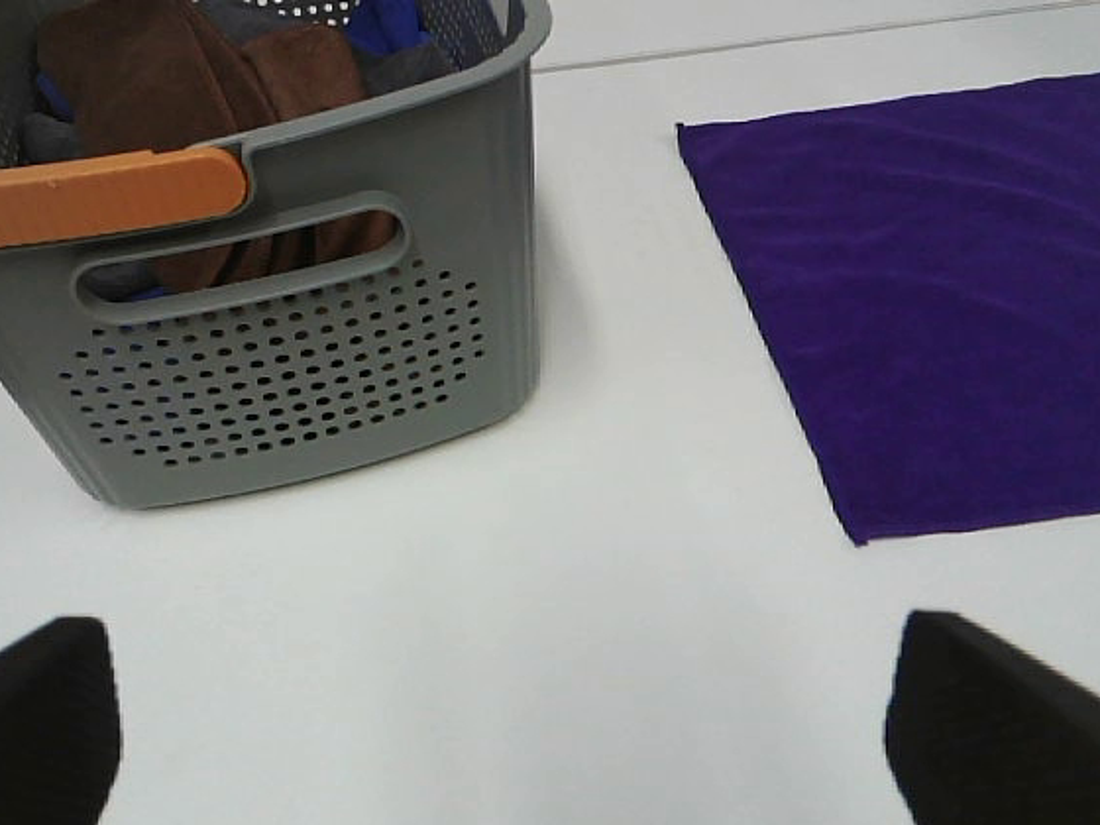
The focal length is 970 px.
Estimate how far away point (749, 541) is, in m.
0.423
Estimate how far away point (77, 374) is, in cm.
37.8
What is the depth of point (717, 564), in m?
0.417
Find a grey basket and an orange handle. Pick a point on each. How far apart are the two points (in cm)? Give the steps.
Grey basket: at (301, 374), depth ≈ 40.8 cm
Orange handle: at (122, 191), depth ≈ 31.1 cm
Offset across the image ≈ 6.4 cm
Depth offset = 40.8 − 31.1 = 9.7 cm
Straight-line distance = √(offset across the image² + depth offset²) = √(6.4² + 9.7²) = 11.6 cm
